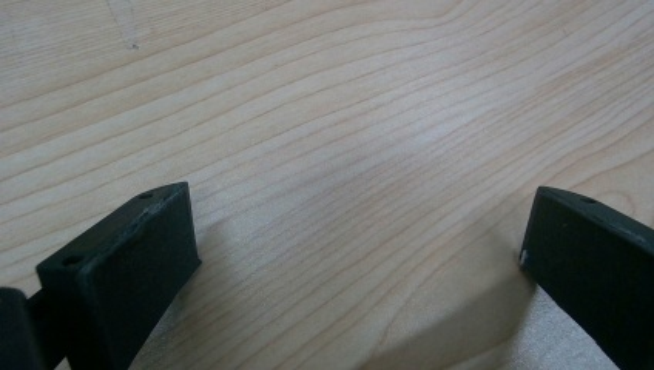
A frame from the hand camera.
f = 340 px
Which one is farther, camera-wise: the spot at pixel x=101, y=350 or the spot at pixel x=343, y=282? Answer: the spot at pixel x=343, y=282
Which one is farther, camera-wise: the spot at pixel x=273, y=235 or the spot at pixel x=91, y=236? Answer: the spot at pixel x=273, y=235
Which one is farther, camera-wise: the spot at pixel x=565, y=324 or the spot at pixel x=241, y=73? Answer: the spot at pixel x=241, y=73
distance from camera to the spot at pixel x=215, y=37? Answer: 136 millimeters
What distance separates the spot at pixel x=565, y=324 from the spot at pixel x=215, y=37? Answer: 156 millimeters
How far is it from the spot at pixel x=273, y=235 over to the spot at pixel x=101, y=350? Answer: 52 millimeters
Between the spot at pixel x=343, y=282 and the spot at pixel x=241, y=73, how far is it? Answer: 87 millimeters
